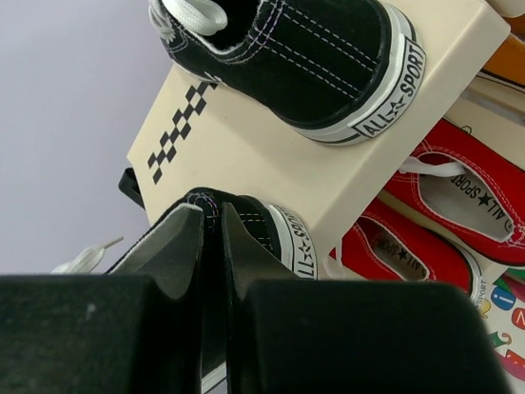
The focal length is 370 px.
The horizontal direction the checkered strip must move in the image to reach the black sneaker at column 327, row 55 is right.
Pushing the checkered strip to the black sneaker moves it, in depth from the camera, closer
